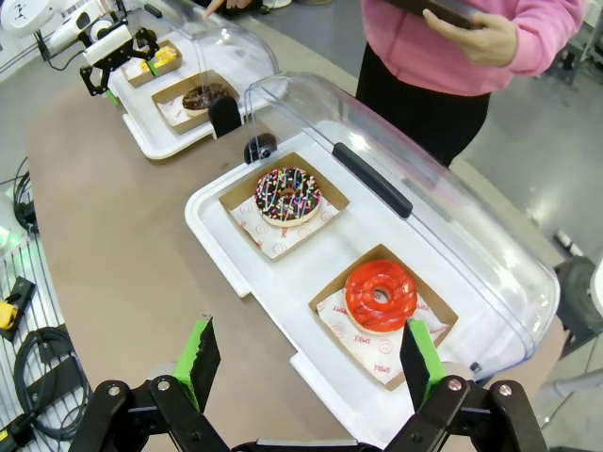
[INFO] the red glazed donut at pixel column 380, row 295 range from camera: 410 mm
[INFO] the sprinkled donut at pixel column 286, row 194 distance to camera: 476 mm
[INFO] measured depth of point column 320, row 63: 2159 mm
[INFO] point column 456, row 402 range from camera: 81 mm
